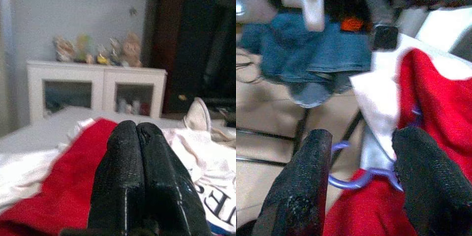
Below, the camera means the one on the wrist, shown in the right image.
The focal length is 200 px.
larger camera distance the hook @ x=358, y=184 or point x=347, y=74: point x=347, y=74
dist point x=343, y=76 to point x=414, y=94: 186 mm
distance the hook @ x=358, y=184 to point x=293, y=185: 127 mm
less depth (point x=293, y=185 vs point x=343, y=76): point x=293, y=185
depth of point x=304, y=183: 62 mm
larger camera distance point x=310, y=184 or point x=414, y=94: point x=414, y=94
distance from camera to point x=417, y=70: 254 mm
d(point x=417, y=70, point x=310, y=184): 227 mm
